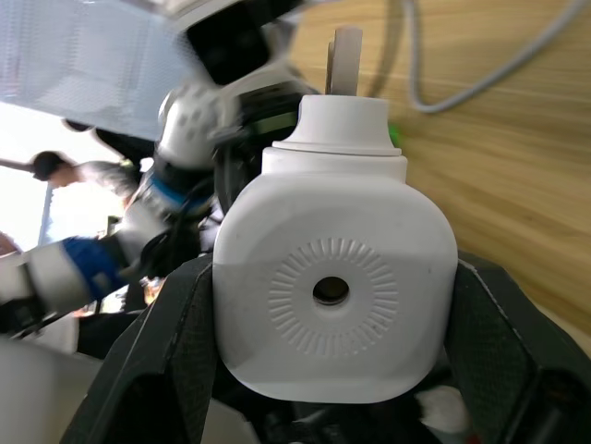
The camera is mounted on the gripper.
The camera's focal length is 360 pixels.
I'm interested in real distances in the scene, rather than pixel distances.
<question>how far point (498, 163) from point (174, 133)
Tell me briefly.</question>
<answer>About 10 inches apart.</answer>
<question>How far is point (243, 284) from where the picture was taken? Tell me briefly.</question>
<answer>Around 3 inches.</answer>
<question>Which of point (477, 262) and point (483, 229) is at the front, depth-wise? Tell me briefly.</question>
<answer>Point (477, 262) is closest.</answer>
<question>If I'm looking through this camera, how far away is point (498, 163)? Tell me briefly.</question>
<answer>12 inches or so.</answer>
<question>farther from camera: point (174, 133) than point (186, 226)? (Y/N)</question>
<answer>N</answer>
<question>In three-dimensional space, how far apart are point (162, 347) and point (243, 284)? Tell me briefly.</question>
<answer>~1 inch</answer>
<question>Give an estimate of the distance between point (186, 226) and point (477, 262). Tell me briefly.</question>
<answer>Looks like 11 inches.</answer>
